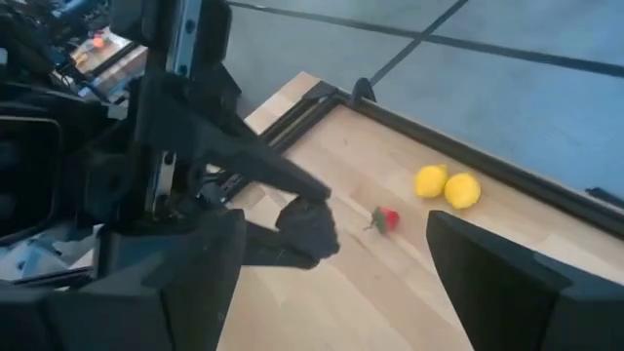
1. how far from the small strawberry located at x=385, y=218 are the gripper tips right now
The small strawberry located at x=385, y=218 is 354 mm away.
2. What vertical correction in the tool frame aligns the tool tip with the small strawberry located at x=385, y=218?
You'd move 160 mm down.
